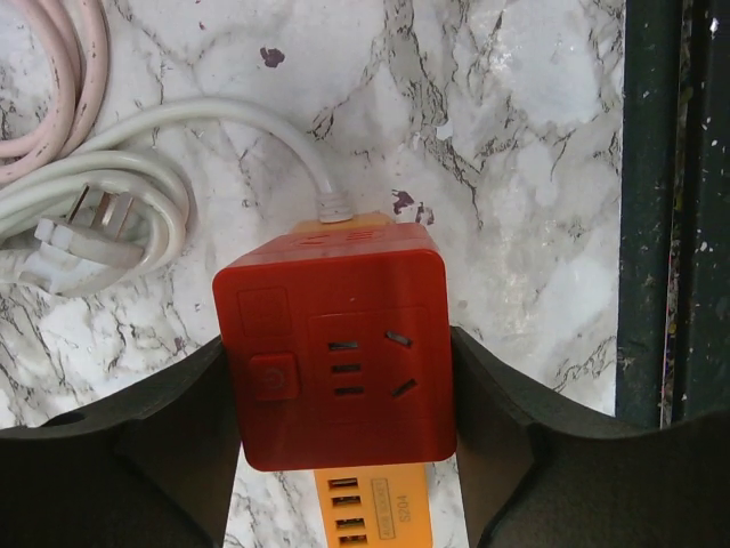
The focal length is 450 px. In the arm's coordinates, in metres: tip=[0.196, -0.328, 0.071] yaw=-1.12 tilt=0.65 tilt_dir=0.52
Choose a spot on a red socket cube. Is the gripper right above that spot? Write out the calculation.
Red socket cube: pixel (337, 297)
Where the gripper would land: (348, 336)
Offset right in the image ≈ 0.000 m
Offset up in the image ≈ 0.022 m
Image right, in the arm's axes = (cos(yaw), sin(yaw)) = (cos(-1.12), sin(-1.12)) = (0.436, -0.900)
Image up, in the arm's axes = (-sin(yaw), cos(yaw)) = (0.900, 0.436)
Move = offset right · image right + offset up · image up = 0.000 · (0.436, -0.900) + 0.022 · (0.900, 0.436) = (0.020, 0.010) m
New position = tip + move = (0.196, -0.328) + (0.020, 0.010) = (0.216, -0.318) m
Distance to move = √(0.020² + 0.010²) = 0.022 m
Lined up (within 0.02 m)? 0.022 ≥ 0.02, so no
